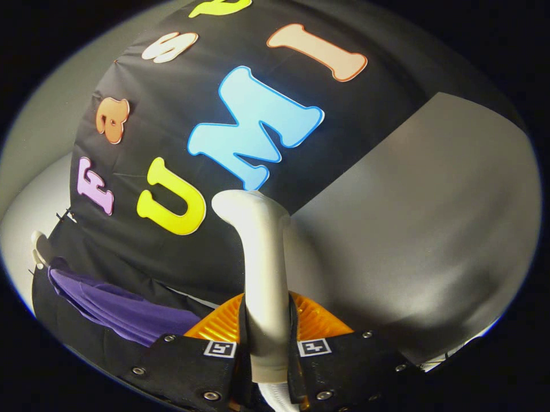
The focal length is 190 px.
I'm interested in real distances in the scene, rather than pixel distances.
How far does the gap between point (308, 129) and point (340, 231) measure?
0.330 meters

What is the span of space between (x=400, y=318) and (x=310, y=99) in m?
0.518

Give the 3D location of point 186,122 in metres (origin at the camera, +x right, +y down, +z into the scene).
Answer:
(-0.257, -0.289, 0.460)

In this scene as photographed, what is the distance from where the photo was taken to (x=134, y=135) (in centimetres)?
48.5

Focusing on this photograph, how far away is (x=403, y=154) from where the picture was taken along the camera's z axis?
0.219 meters

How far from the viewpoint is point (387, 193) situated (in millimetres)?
214

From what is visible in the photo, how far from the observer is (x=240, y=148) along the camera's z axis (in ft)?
1.616

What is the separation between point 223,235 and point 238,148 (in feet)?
1.195

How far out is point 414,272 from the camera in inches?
5.26

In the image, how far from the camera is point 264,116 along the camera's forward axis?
43.5 cm

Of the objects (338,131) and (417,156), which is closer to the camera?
(417,156)

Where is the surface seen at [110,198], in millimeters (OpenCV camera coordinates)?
(-763, -50, 625)

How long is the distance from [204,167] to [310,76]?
1.409 feet

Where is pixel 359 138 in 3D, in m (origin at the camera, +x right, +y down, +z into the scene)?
(0.229, -0.211, 0.440)

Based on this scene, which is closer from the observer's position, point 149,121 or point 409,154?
point 409,154

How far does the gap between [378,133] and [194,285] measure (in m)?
1.107

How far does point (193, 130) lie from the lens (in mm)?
473

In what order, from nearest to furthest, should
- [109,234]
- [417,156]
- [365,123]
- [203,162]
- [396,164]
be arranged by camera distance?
[417,156], [396,164], [365,123], [203,162], [109,234]

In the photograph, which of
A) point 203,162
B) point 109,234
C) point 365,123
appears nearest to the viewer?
point 365,123

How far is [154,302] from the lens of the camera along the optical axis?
2.585ft

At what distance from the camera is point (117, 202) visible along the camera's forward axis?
63.5cm

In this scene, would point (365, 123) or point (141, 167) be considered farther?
point (141, 167)

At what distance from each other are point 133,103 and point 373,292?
2.727 feet
